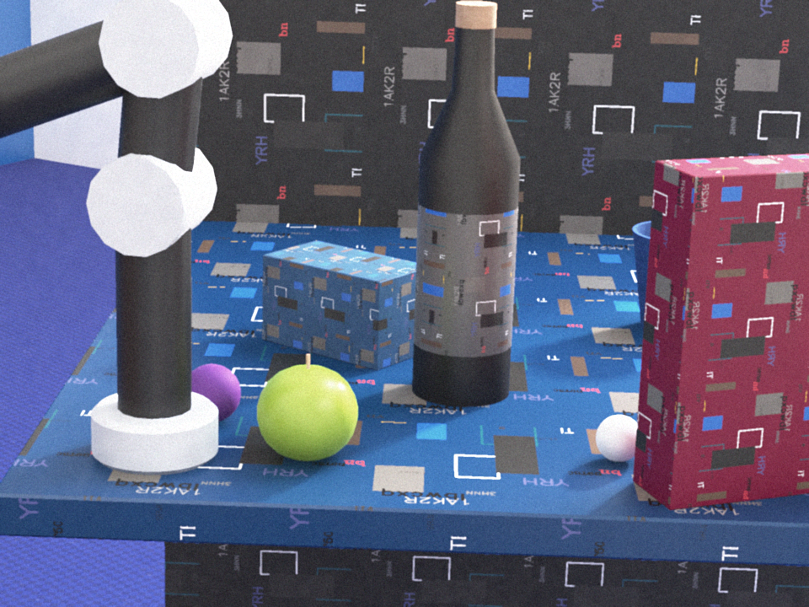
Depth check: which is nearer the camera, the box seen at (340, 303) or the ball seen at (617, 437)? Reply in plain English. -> It's the ball.
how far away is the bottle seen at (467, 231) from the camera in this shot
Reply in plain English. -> That's 1.31m.
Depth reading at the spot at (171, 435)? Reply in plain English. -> Roughly 1.18m from the viewpoint.
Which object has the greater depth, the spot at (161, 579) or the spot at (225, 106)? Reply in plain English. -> The spot at (161, 579) is farther.
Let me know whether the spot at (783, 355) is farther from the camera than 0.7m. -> Yes.
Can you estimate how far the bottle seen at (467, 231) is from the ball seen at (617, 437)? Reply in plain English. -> My estimate is 0.20m.
